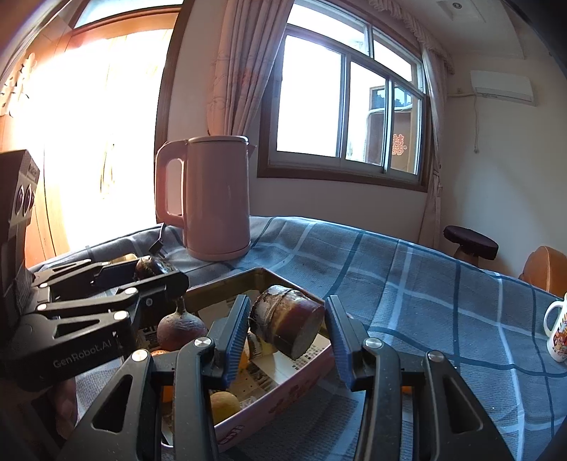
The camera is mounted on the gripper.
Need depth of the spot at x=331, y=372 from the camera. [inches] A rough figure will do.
7 in
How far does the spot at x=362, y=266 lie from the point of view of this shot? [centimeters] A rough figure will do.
35 cm
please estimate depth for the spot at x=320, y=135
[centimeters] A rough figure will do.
130 cm
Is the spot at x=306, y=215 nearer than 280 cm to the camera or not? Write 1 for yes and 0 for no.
1
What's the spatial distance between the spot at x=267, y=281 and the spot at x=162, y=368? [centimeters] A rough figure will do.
22 cm
